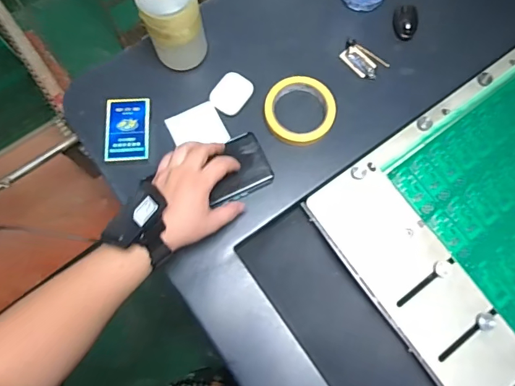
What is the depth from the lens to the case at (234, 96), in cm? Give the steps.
Edges: (244, 76), (217, 110)
Real size across the view ≈ 6.1 cm
Size in pixels = √((244 − 217)² + (110 − 76)²) = 43 px
Focal length ≈ 440 px
Depth = focal length × real size / size in pixels = 440 × 6.1 / 43 = 62.4 cm
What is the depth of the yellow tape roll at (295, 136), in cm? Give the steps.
Edges: (263, 110), (337, 110)
Real size across the view ≈ 10.4 cm
Size in pixels = 337 − 263 = 74 px
Depth = focal length × real size / size in pixels = 440 × 10.4 / 74 = 61.8 cm
